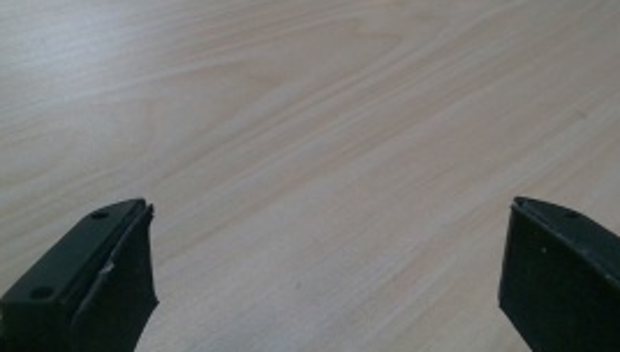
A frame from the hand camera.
Q1. does the spot at [274, 82] exceed 0.39 metres in distance from the camera
Return JSON.
A1. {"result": false}

Q2. Could you estimate how far the spot at [449, 330] is from the camera? In meters, please. Return JSON.
A2. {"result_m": 0.157}

Q3. Distance from camera: which is greater, the spot at [167, 149] or the spot at [618, 133]? Return JSON.
A3. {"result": "spot at [618, 133]"}

Q4. Does the spot at [174, 54] appear deeper in the image than the spot at [232, 260]? Return JSON.
A4. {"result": true}

Q5. What's the depth of the spot at [556, 151] in this frame? In meters, please. Return JSON.
A5. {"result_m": 0.226}

